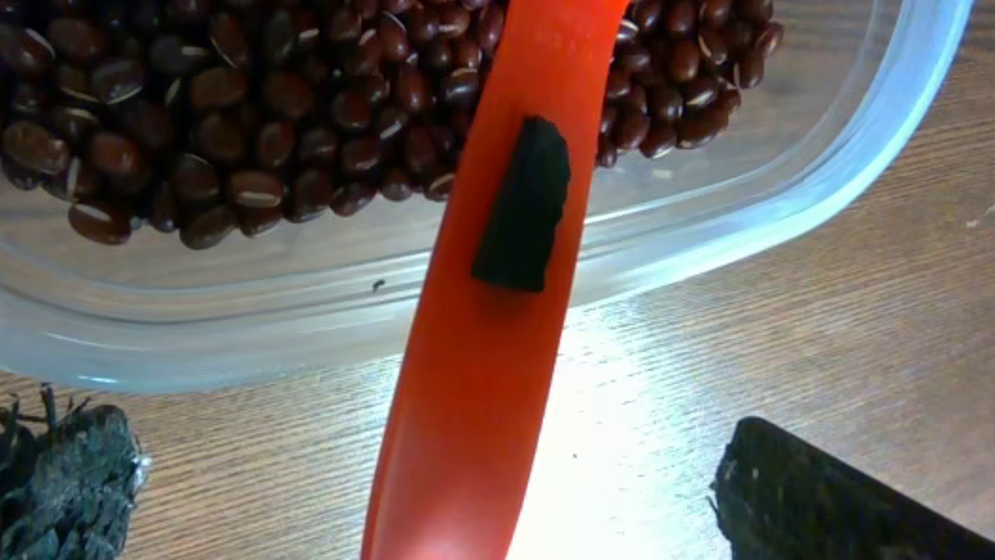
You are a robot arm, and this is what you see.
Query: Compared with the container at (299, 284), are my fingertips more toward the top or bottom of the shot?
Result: Bottom
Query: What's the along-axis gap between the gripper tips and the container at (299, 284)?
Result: 2.3 in
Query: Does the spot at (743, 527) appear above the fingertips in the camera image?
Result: No
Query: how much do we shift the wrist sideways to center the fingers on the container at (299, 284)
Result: Left by 1.3 in
